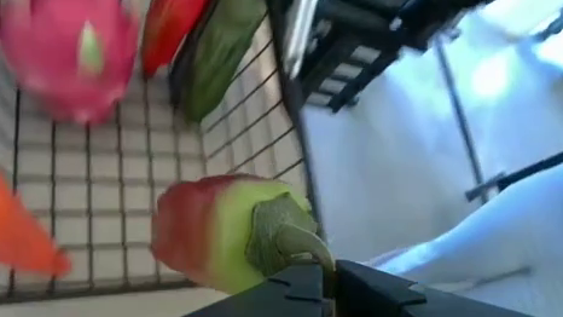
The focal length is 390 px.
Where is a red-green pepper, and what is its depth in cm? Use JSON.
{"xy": [234, 225], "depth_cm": 11.7}
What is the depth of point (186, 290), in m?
0.345
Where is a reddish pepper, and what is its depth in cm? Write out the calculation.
Pixel: (175, 10)
Endpoints: (147, 16), (184, 36)
Size in the image = √((184 - 147)² + (36 - 16)²) = 42 px
Actual size ≈ 3.7 cm
Distance = focal length × actual size / size in the image = 390 × 3.7 / 42 = 34.4 cm
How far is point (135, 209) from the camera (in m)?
0.341
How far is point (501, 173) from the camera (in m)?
2.023
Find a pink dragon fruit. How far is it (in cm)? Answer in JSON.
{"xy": [68, 30], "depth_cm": 25.9}
